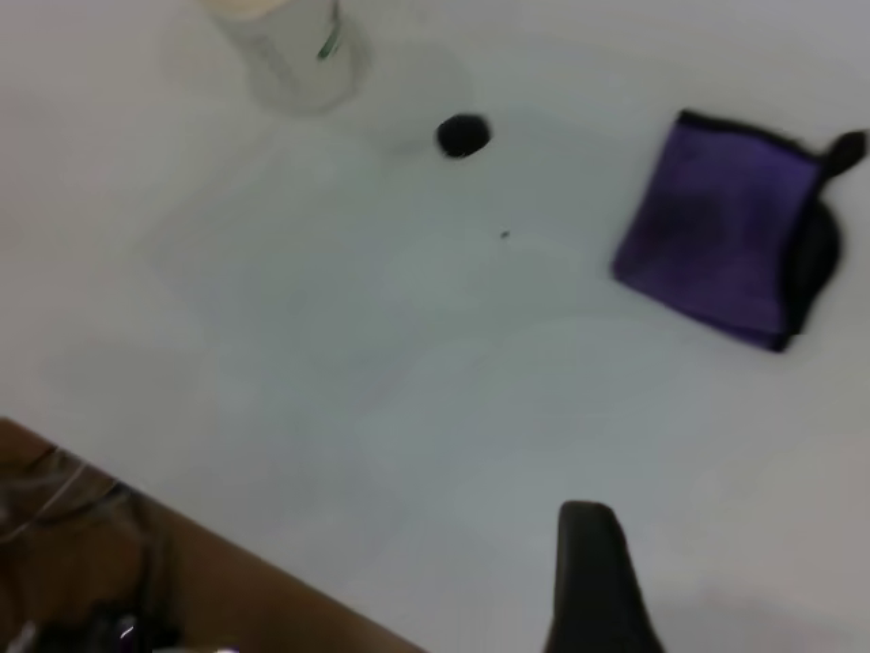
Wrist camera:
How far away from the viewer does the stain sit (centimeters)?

54.7

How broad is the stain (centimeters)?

3.6

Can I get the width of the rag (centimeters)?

11.5

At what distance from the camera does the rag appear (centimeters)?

48.3

